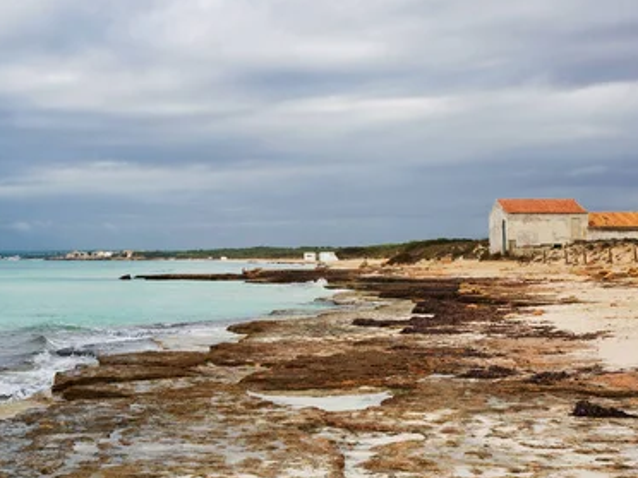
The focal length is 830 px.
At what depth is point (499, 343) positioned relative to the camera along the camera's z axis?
19021 millimetres

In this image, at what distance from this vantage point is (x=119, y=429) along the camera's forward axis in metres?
9.35

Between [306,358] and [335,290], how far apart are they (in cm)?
4423

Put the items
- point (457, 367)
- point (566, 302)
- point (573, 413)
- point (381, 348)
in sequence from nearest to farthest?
point (573, 413)
point (457, 367)
point (381, 348)
point (566, 302)

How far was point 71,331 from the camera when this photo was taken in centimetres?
3103

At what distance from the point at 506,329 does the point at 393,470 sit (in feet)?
51.3

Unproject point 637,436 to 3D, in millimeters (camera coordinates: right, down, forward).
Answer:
(3230, 2016, 8709)

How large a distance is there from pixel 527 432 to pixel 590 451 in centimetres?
101

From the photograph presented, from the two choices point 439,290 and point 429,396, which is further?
point 439,290

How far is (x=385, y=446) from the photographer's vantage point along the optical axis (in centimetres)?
835

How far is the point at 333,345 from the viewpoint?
771 inches

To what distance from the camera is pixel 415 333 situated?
2214 centimetres

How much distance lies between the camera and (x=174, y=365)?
1580cm

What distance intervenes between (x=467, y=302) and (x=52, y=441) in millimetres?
28233

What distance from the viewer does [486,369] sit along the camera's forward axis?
47.2 feet

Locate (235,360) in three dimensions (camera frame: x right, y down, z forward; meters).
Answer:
(-1.68, 2.46, 16.67)

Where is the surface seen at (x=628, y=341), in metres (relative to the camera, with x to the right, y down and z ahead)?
(6.55, 2.20, 18.21)

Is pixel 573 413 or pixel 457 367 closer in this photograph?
pixel 573 413

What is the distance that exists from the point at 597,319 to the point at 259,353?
11045 mm

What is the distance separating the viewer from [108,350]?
22.6 meters

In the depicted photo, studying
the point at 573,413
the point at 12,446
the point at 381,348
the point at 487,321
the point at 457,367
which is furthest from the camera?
the point at 487,321

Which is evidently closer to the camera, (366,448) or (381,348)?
(366,448)

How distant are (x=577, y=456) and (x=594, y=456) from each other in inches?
5.8
